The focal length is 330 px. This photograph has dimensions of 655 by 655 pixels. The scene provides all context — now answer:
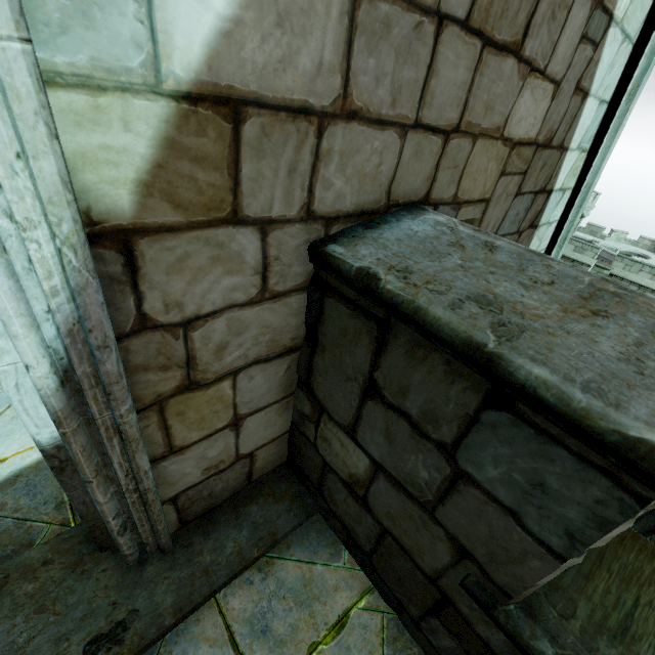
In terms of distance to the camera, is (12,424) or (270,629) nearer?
(270,629)

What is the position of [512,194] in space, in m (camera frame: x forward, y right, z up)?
(2.32, 1.31, 0.94)

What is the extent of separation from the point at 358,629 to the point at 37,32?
7.80 feet

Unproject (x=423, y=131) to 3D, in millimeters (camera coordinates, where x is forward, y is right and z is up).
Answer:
(1389, 406, 831)

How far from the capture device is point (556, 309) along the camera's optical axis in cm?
100

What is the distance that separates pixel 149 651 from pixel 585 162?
452cm

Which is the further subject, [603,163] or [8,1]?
[603,163]

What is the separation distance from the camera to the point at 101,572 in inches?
63.2

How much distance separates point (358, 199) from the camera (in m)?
1.34

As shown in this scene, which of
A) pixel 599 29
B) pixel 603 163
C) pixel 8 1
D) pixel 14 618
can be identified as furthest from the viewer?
pixel 603 163

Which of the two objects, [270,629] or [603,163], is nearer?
[270,629]

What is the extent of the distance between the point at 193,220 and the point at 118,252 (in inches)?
8.5

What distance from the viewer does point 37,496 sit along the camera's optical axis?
6.15 feet

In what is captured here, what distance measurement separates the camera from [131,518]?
1.49 metres

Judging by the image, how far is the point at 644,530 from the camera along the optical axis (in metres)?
15.2

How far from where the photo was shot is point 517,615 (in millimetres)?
1101

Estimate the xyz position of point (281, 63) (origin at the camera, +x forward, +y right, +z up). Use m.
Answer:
(0.88, -0.12, 0.71)

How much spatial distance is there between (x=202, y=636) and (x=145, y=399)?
4.01 ft

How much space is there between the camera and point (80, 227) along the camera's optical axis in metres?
0.74

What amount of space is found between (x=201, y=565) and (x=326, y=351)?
51.6 inches

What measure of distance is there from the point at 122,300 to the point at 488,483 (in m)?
1.24

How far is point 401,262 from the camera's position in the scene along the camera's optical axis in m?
1.19

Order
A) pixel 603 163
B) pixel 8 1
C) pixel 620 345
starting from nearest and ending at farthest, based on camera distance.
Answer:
pixel 8 1 < pixel 620 345 < pixel 603 163
